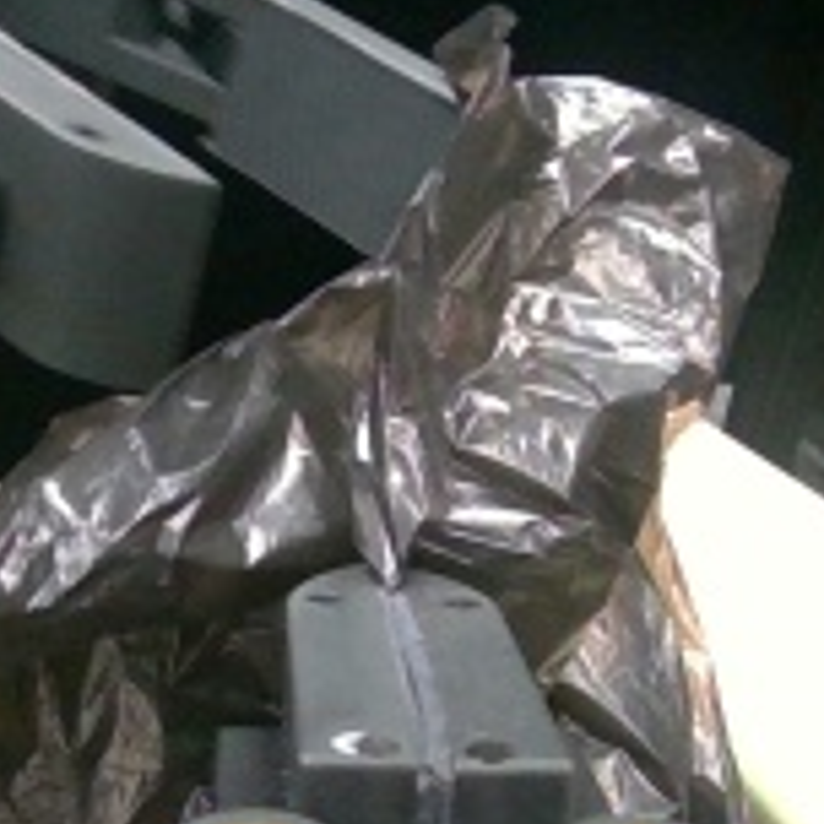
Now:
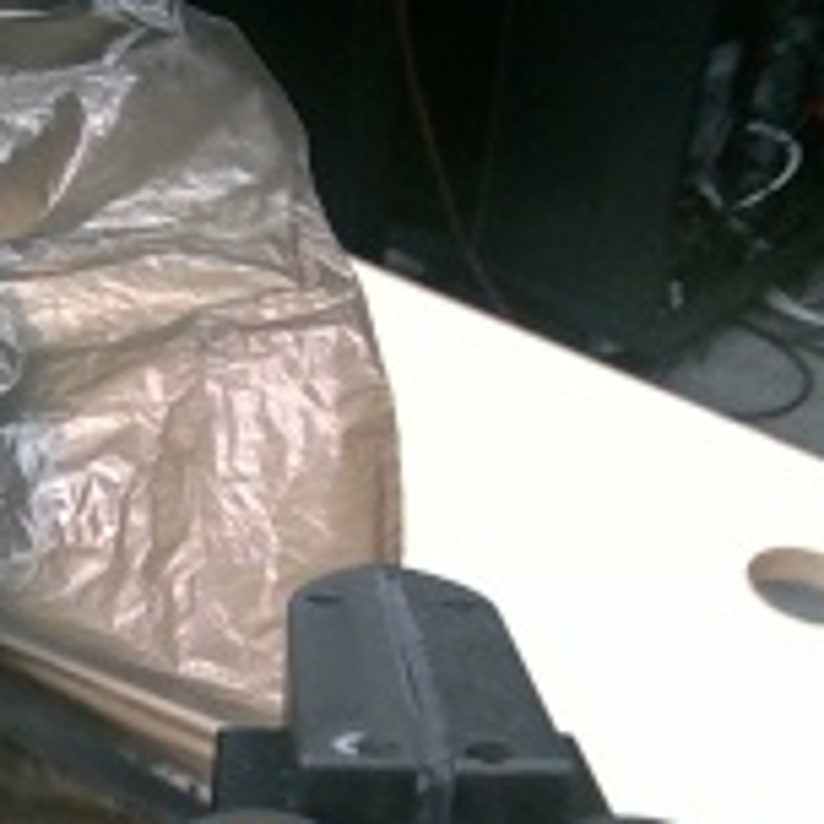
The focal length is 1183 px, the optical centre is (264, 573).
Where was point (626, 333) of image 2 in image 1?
out of view
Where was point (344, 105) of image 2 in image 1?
[790, 285]
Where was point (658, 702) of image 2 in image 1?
out of view
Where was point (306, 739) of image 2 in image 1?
on the gripper
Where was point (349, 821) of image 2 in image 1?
on the gripper
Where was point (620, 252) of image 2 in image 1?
out of view
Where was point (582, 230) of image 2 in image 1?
out of view
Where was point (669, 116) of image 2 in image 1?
out of view
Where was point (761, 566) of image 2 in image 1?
out of view
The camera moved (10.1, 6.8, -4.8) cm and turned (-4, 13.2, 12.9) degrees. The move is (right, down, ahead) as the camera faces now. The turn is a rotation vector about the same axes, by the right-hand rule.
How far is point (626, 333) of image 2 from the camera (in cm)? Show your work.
Same point in image 1: out of view, so can't triangulate
Depth ≈ 176.2 cm
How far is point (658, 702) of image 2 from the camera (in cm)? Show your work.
Same point in image 1: out of view, so can't triangulate
Depth ≈ 41.4 cm
